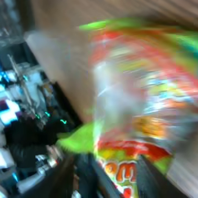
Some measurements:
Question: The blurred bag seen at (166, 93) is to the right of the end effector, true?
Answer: yes

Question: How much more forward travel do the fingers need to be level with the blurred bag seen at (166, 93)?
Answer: 0.9in

